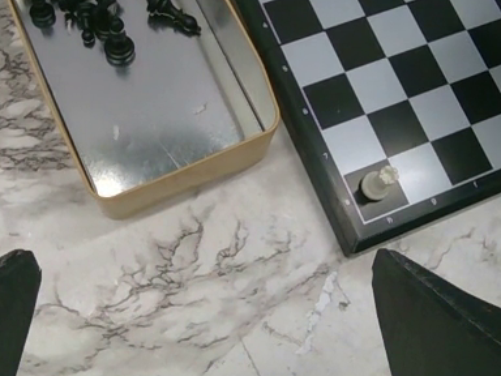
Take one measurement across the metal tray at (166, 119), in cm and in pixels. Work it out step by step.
Real size ≈ 13.0 cm
Edges: (38, 77), (226, 0)
Apparent size = sqrt((226 - 38)^2 + (77 - 0)^2) = 203 px
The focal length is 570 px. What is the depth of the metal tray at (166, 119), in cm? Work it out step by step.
Distance = focal length * real size / apparent size = 570 * 13.0 / 203 = 36.5 cm
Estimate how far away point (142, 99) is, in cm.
36.5
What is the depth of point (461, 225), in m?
0.367
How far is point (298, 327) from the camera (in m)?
0.340
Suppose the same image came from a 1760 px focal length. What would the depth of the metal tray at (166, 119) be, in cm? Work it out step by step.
Distance = focal length * real size / apparent size = 1760 * 13.0 / 203 = 112.7 cm
